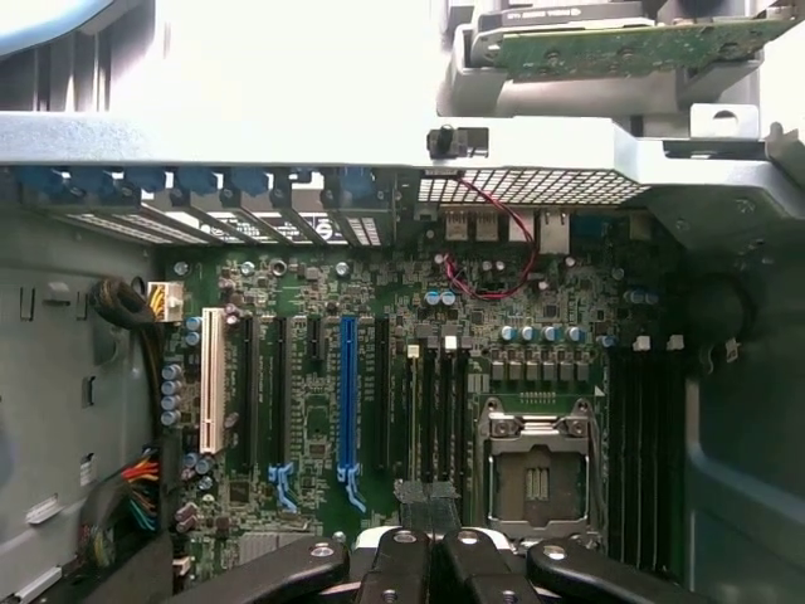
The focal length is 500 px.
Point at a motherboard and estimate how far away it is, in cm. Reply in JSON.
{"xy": [333, 376], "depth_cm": 30.7}
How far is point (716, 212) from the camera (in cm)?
21.6
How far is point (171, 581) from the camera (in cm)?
27.9
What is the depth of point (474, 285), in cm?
30.8
